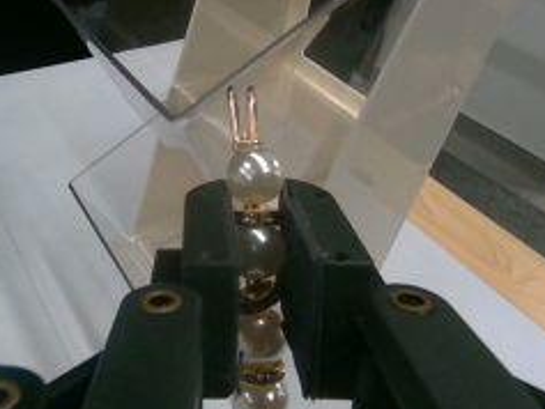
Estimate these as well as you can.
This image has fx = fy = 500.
> What's farther from the viewpoint: point (339, 233) or point (221, 70)?
A: point (221, 70)
B: point (339, 233)
A
> what depth is point (157, 56) at
A: 29cm
B: 18cm
A
> Range to point (507, 166)?
A: 173cm
B: 79cm
C: 377cm
D: 820cm
A
> Report the depth value at point (173, 302).
A: 3cm
B: 15cm
C: 7cm
C
> How far is point (394, 274) from point (157, 56)?
A: 37cm
B: 24cm
B
> Please report the distance between the lens and point (90, 143).
A: 13cm
B: 24cm
C: 7cm
D: 46cm
D
> i need the depth for point (394, 274)
A: 358cm
B: 83cm
C: 40cm
D: 173cm
C
> Using depth, how far is point (339, 233) from point (173, 302)?
A: 3cm
B: 11cm
C: 6cm
D: 21cm
A
